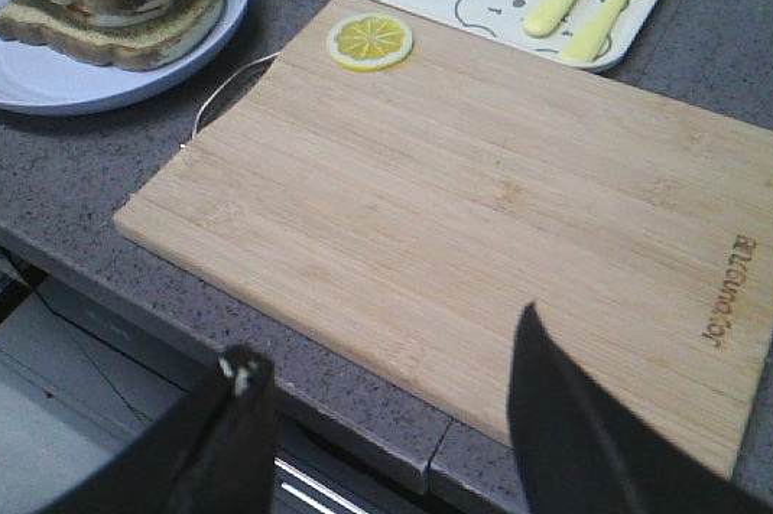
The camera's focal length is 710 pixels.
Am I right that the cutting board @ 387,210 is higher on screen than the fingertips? yes
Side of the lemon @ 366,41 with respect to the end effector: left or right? left
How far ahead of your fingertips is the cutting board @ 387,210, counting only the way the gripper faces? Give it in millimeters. 266
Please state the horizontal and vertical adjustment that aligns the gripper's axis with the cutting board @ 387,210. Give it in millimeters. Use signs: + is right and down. (3, 73)
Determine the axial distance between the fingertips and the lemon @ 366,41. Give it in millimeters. 384
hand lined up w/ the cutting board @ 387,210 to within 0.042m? no
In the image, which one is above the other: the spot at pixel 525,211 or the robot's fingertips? the spot at pixel 525,211
